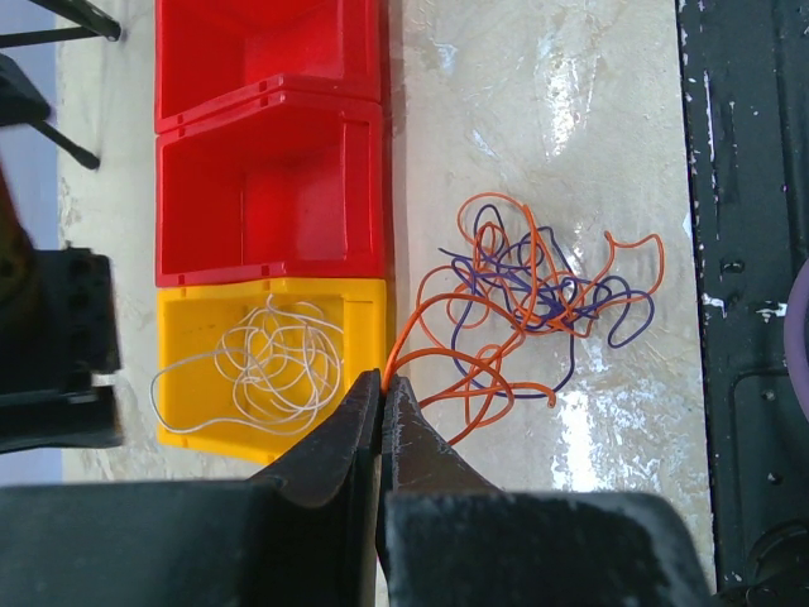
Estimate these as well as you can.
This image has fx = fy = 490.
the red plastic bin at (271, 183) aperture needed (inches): 4.7
